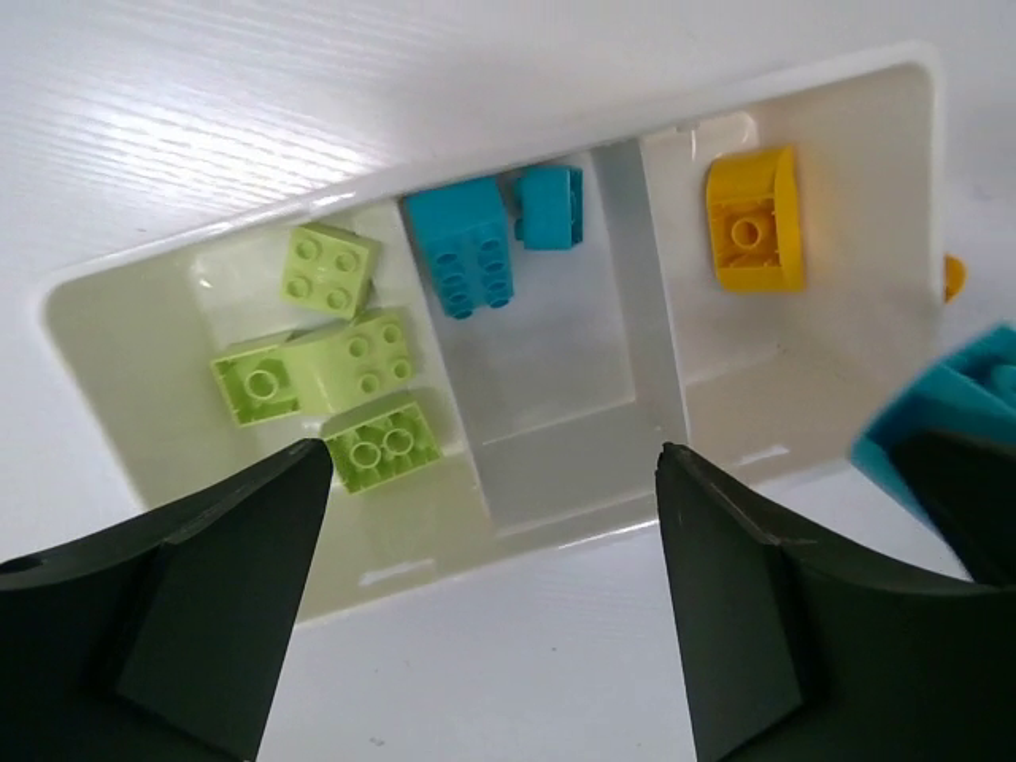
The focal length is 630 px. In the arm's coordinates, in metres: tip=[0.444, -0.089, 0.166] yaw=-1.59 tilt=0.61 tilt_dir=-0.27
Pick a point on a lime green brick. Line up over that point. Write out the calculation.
Lime green brick: at (329, 262)
Spot straight below the gripper: (443, 333)
Gap right in the picture ≈ -0.047 m
Gap up in the picture ≈ 0.034 m
Picture right, in the arm's axes = (cos(yaw), sin(yaw)) = (cos(-1.59), sin(-1.59)) = (-0.019, -1.000)
Picture up, in the arm's axes = (-sin(yaw), cos(yaw)) = (1.000, -0.019)
Move = gap right × picture right + gap up × picture up = -0.047 × (-0.019, -1.000) + 0.034 × (1.000, -0.019) = (0.035, 0.046) m
Goal = tip + move = (0.444, -0.089) + (0.035, 0.046) = (0.479, -0.043) m
Length of the move = √(0.035² + 0.046²) = 0.058 m
Already lined up (within 0.02 m)? 0.058 ≥ 0.02, so no
